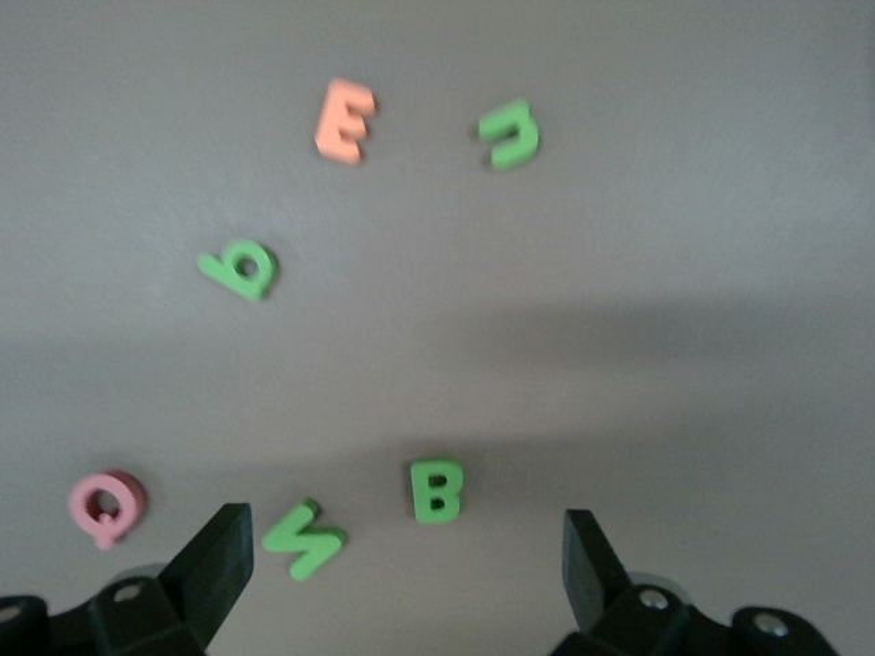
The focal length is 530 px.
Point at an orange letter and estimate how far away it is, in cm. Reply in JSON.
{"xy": [342, 129], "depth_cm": 24.1}
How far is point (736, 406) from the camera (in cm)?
26.4
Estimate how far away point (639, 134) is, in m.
0.249
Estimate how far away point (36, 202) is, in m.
0.251
